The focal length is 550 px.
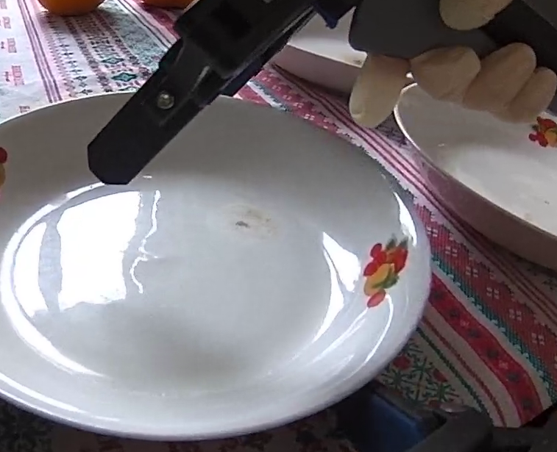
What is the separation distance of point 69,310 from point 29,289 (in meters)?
0.02

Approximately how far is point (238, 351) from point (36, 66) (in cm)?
28.0

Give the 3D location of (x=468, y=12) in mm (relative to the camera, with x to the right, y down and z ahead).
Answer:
(70, -74, 176)

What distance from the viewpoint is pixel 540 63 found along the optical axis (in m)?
0.19

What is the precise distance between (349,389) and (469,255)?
14.2 centimetres

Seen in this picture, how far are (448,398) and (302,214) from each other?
0.305 feet

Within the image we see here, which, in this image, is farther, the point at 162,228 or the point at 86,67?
the point at 86,67

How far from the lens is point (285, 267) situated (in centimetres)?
19.9

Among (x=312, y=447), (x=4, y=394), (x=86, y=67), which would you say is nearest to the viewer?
(x=4, y=394)

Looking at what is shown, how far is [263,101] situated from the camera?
0.34 m

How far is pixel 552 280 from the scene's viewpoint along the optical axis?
23.6 cm

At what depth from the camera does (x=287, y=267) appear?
199 millimetres

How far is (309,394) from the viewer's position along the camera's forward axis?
0.13 metres

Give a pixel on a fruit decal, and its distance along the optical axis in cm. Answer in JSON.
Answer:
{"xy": [550, 134], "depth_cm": 33.7}

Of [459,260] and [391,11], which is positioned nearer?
[391,11]

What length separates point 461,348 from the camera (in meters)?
0.19

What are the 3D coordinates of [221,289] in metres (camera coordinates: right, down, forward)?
(-0.019, 0.022, 0.188)

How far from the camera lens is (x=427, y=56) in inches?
7.74
